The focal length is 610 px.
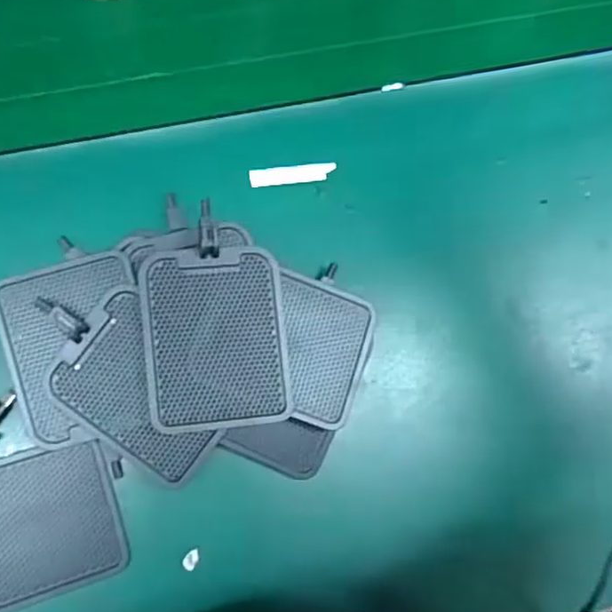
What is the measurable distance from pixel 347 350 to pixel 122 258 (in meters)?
0.141

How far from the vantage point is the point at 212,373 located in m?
0.336

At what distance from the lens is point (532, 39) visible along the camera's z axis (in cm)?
51.2

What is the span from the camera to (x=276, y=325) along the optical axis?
0.347 m

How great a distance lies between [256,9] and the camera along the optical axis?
466 millimetres

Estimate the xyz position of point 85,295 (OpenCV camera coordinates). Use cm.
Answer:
(-12.4, -0.6, 32.3)

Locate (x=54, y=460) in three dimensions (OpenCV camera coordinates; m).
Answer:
(-0.142, 0.087, 0.320)

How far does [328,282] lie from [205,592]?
192mm

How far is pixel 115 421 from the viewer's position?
32.3 cm

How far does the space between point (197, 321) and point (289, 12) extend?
272 millimetres

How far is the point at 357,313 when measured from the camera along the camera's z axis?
1.210 ft

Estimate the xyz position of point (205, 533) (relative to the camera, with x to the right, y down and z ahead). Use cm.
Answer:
(-6.0, 13.2, 34.5)

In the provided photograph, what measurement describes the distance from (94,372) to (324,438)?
0.457 ft

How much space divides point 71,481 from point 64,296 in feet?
0.342

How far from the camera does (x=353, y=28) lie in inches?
19.28

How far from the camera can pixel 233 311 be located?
34.3 cm

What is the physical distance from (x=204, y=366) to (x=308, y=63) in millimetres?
295

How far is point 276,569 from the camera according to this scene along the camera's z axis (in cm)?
35.8
